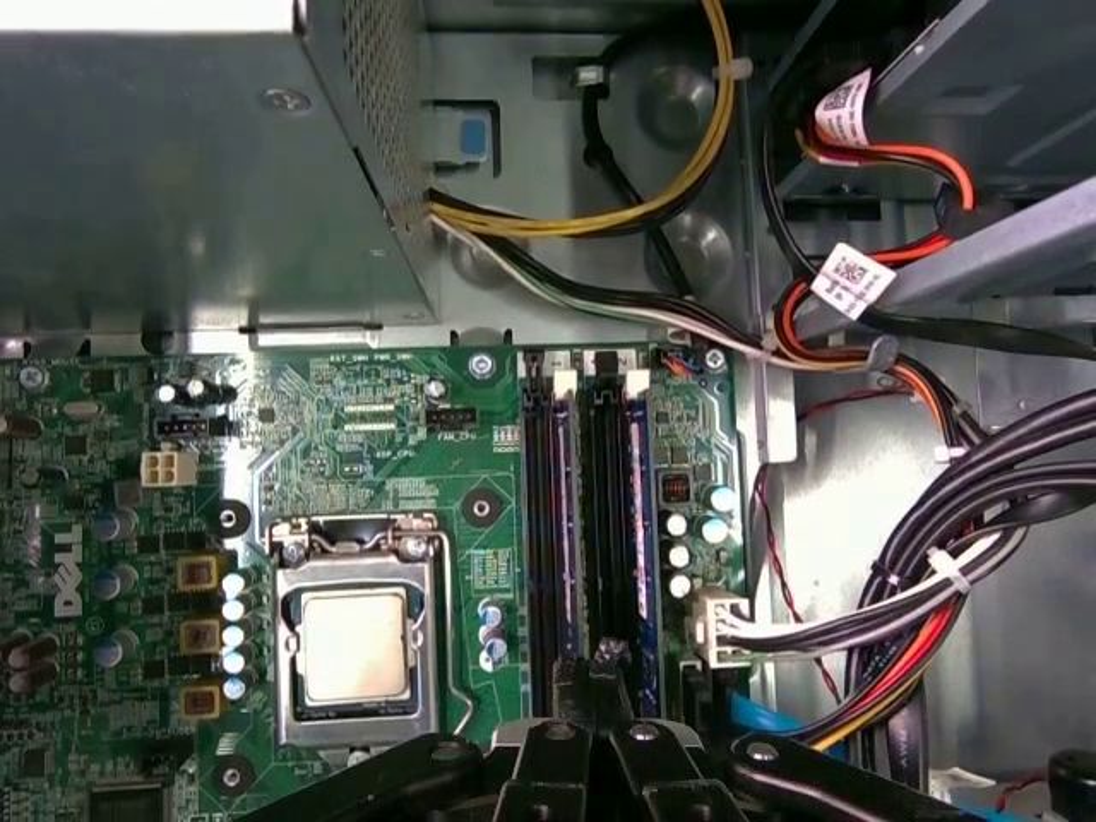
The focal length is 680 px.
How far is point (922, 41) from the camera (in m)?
0.144
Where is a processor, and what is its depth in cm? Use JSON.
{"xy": [353, 648], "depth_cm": 19.6}
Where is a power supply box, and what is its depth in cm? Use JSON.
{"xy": [189, 170], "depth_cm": 9.9}
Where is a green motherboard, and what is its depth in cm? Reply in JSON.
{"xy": [393, 446], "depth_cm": 20.6}
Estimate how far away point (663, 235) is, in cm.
22.4
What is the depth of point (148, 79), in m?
0.075
